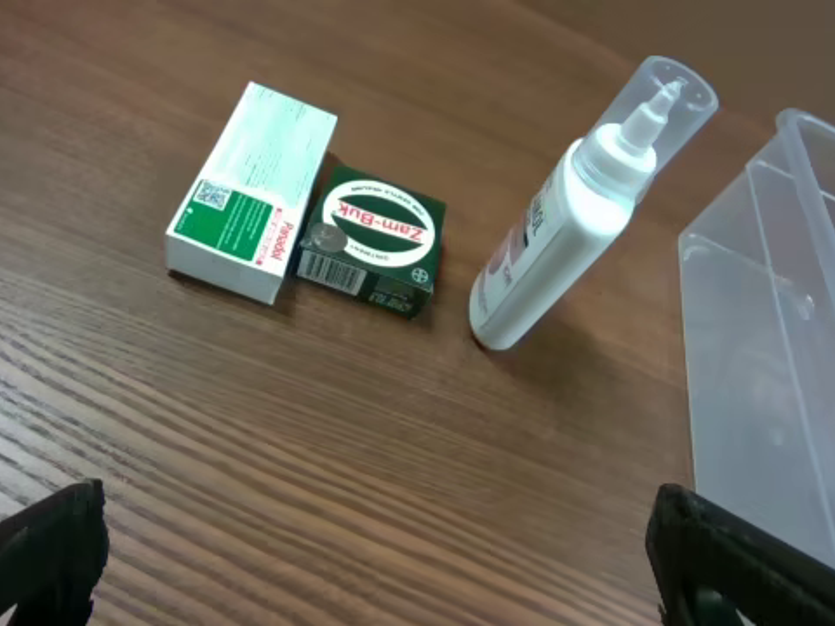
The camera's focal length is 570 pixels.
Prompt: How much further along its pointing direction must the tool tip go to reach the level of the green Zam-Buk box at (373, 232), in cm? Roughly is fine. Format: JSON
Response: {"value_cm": 19}

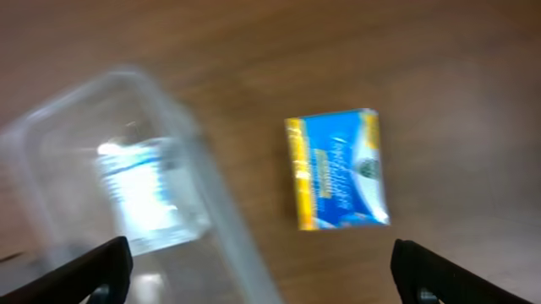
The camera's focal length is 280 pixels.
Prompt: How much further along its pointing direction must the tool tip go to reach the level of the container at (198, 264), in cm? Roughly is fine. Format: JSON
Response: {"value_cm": 15}

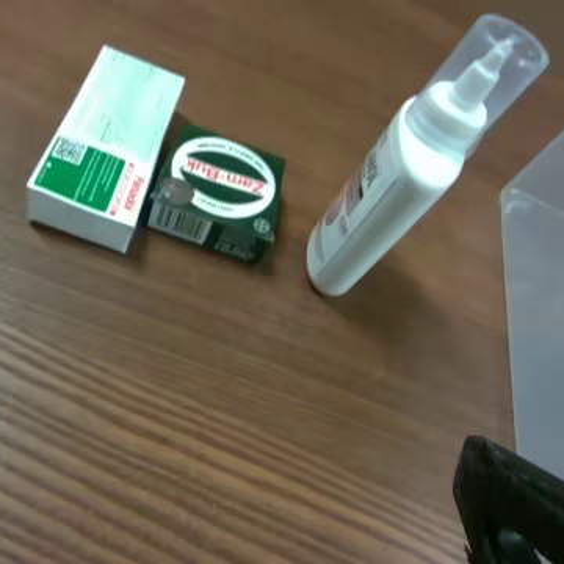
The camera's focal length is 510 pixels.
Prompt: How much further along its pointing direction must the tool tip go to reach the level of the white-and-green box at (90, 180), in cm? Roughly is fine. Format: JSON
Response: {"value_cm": 16}

